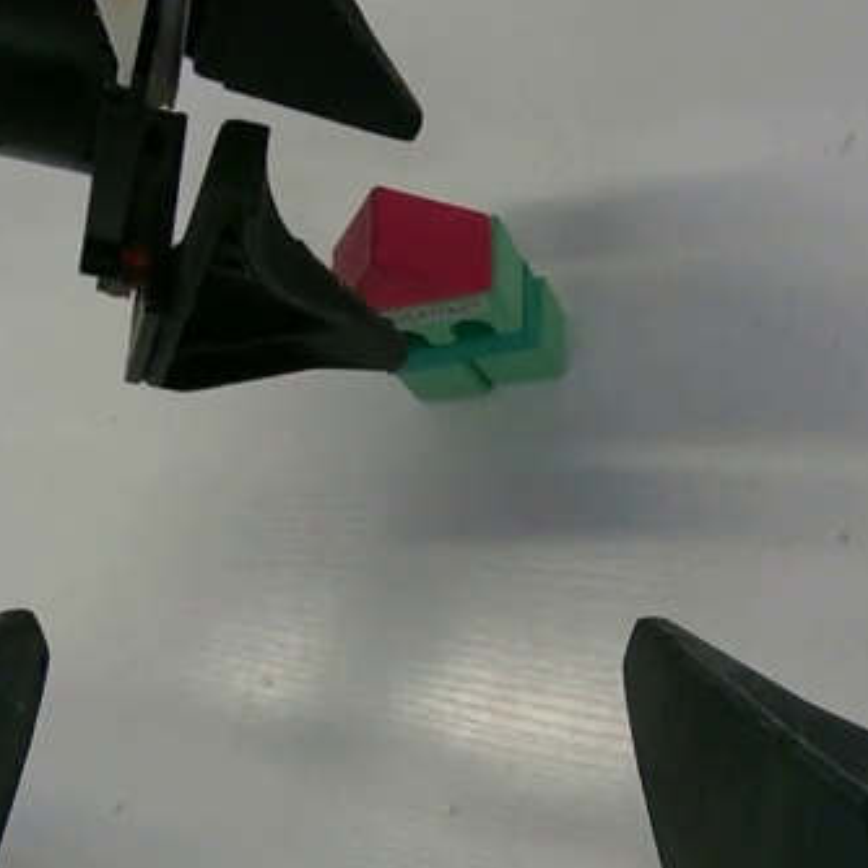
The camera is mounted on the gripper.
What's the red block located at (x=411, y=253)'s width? Close to 35 mm.
